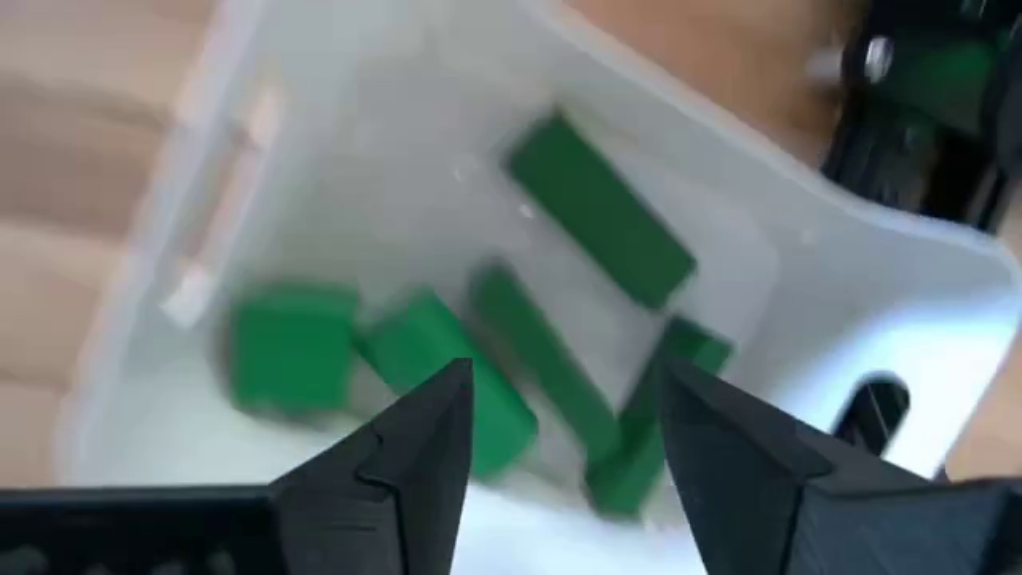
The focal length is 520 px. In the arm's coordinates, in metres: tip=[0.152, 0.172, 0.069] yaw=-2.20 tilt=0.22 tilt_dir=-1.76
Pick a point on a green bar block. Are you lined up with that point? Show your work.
Green bar block: pixel (554, 165)
Going straight down, the gripper lands at: (506, 282)
Offset right in the picture ≈ 0.017 m
Offset up in the picture ≈ 0.040 m
Picture right, in the arm's axes = (cos(yaw), sin(yaw)) = (cos(-2.20), sin(-2.20)) = (-0.589, -0.808)
Picture up, in the arm's axes = (-sin(yaw), cos(yaw)) = (0.808, -0.589)
Move = offset right × picture right + offset up × picture up = 0.017 × (-0.589, -0.808) + 0.040 × (0.808, -0.589) = (0.022, -0.037) m
Target = tip + move = (0.152, 0.172) + (0.022, -0.037) = (0.174, 0.135) m
Distance to move = √(0.022² + (-0.037)²) = 0.043 m
Lined up (within 0.02 m)? 0.043 ≥ 0.02, so no
